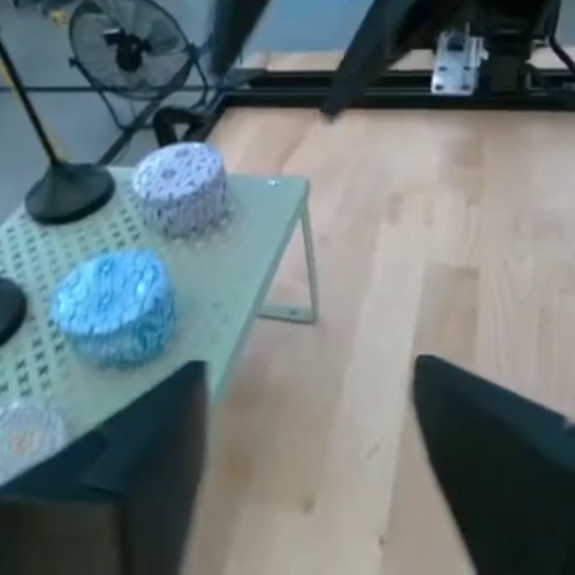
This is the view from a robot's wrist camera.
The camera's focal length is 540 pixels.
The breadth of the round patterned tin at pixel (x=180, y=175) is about 57 mm.
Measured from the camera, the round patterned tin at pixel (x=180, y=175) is 332 mm away.
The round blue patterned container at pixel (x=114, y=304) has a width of 55 mm.
